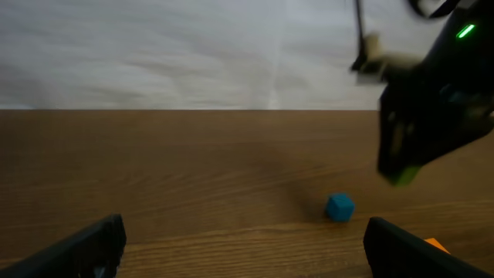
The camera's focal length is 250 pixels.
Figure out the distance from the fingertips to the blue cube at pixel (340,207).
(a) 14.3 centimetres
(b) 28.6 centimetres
(b) 28.6 centimetres
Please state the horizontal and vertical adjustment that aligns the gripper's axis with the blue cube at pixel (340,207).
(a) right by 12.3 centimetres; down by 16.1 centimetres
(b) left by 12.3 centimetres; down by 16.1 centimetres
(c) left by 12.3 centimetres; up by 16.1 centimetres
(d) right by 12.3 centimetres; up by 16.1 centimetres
(a) right by 12.3 centimetres; down by 16.1 centimetres
